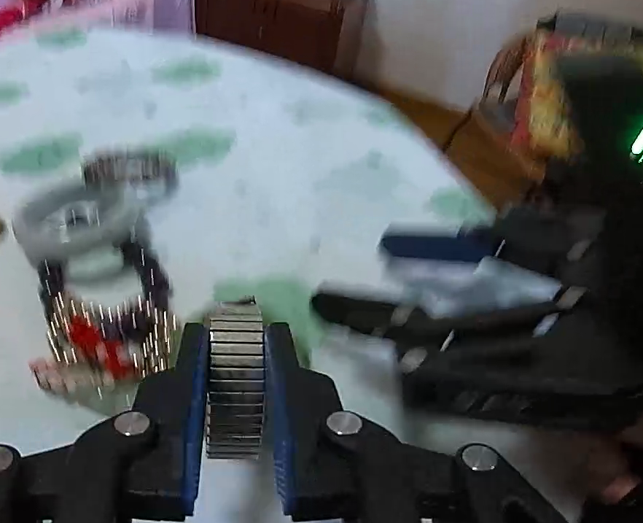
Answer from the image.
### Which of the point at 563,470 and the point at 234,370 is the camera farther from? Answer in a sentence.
I'd go with the point at 563,470.

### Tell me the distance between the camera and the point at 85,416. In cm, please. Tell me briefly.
Somewhere near 16.0 cm.

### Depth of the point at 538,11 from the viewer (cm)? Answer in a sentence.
It's 137.8 cm away.

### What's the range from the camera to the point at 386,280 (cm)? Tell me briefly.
25.0 cm from the camera.

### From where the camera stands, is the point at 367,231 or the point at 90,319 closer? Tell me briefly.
the point at 90,319

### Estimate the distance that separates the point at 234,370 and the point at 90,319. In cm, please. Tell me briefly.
About 9.5 cm apart.

